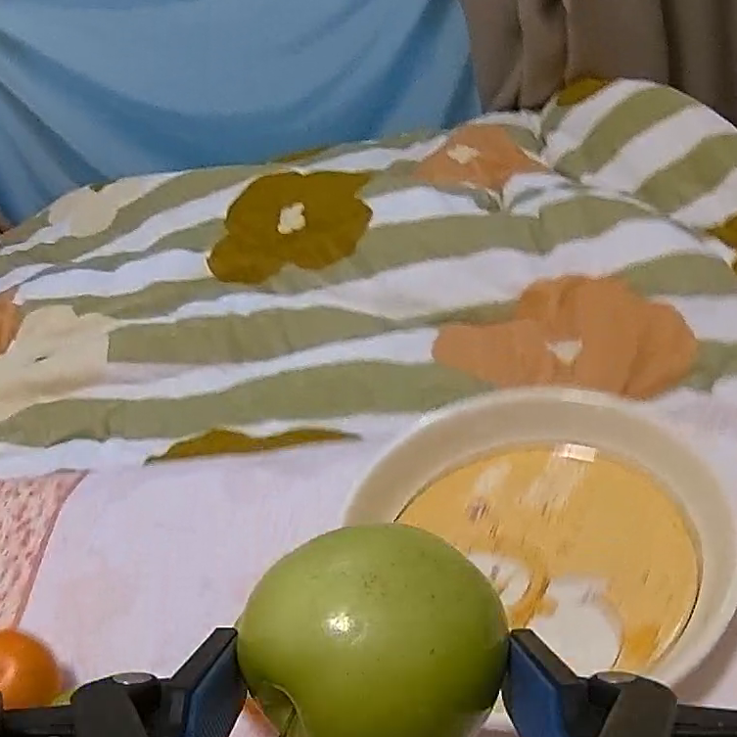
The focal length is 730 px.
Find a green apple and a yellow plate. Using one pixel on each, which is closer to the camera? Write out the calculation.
Green apple: at (372, 652), depth ≈ 11.7 cm
Yellow plate: at (720, 504), depth ≈ 32.5 cm
Depths: 11.7 < 32.5
Closer: green apple
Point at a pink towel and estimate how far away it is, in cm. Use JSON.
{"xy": [181, 554], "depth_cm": 41.7}
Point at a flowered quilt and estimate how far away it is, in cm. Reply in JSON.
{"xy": [319, 260], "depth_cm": 93.3}
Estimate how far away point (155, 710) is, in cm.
10.4
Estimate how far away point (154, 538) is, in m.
0.430
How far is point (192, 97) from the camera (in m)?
1.390
